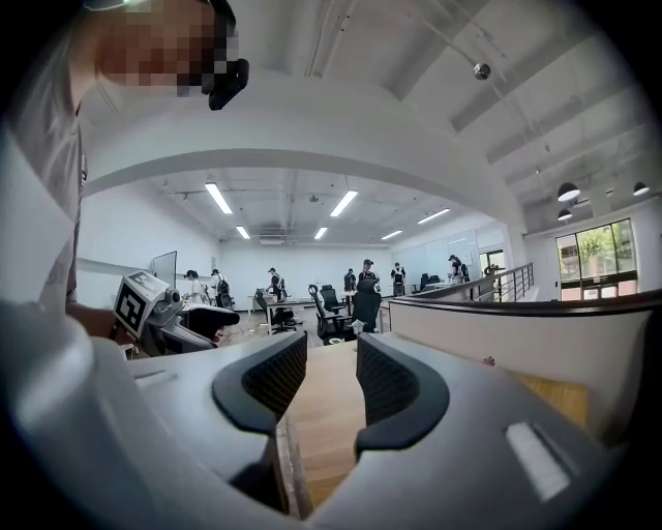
Looking through the camera, point (333,332) is about 2.008 m away.
Point (296,254) has a depth from the camera of 5.612 m.
Relative to the camera, point (413,137) is deeper than point (219,165) by 0.502 m.
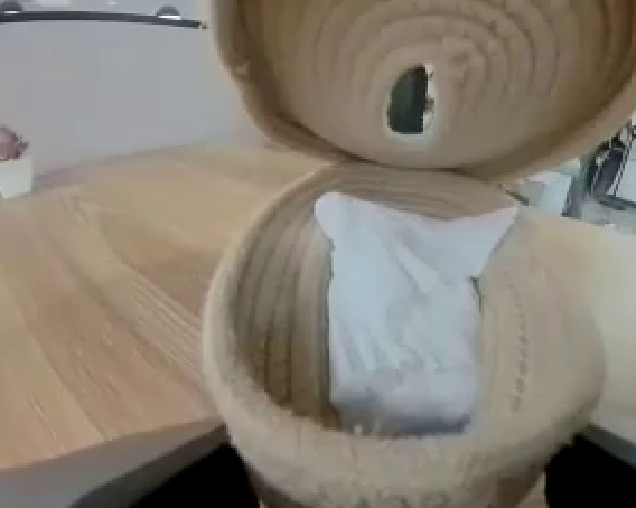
Looking through the camera, point (276,160) is about 0.609 m away.
Point (119,269) has a depth from the camera of 0.246 m.
Relative to the camera, point (101,155) is deeper than point (592,292) by 0.368 m.
